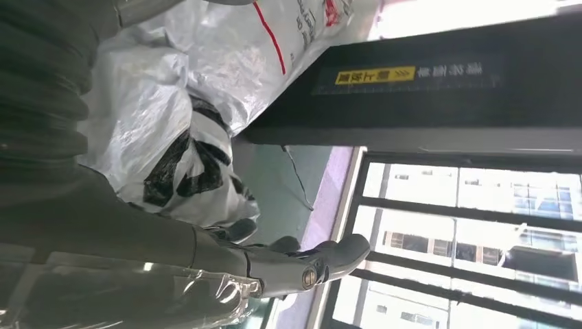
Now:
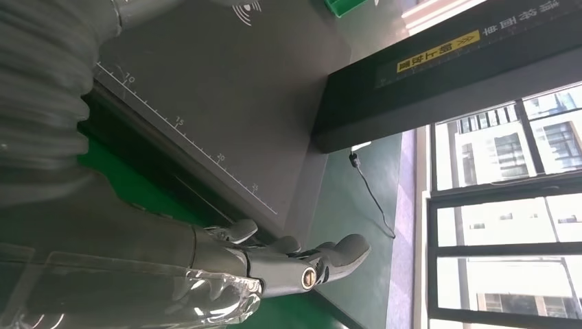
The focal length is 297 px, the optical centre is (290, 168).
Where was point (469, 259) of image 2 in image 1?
[385, 210]
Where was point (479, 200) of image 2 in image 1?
[407, 161]
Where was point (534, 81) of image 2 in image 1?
[439, 140]
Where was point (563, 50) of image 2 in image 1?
[465, 124]
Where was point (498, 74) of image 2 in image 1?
[413, 126]
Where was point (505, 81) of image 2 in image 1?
[417, 134]
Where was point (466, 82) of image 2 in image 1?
[387, 124]
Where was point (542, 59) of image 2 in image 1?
[448, 126]
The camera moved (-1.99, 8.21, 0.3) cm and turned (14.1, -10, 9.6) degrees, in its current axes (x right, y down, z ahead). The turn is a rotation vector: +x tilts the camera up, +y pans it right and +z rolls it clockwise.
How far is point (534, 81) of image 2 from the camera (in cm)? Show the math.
Same point in image 1: (439, 140)
Lens distortion: small
With the camera's turn undone = (439, 140) rotated by (-14.1, 10, -9.6) degrees = (509, 182)
Parallax in y = 182 - 81 = 101 px
Pixels from centre = 182 - 168 = 14 px
Depth = (focal length · move down - pixels from centre · move ahead) / parallax = (297 · 8.21 - 14 · 0.3) / 101 = (2438.37 - 4.2) / 101 = 2434.17 / 101 = 24.1 cm
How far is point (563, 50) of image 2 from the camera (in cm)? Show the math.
Same point in image 1: (465, 124)
Lens distortion: small
With the camera's turn undone = (465, 124) rotated by (-14.1, 10, -9.6) degrees = (534, 160)
Parallax in y = 160 - 50 = 110 px
Pixels from centre = 160 - 168 = -8 px
Depth = (focal length · move down - pixels from centre · move ahead) / parallax = (297 · 8.21 - (-8) · 0.3) / 110 = (2438.37 - (-2.4)) / 110 = 2440.77 / 110 = 22.2 cm
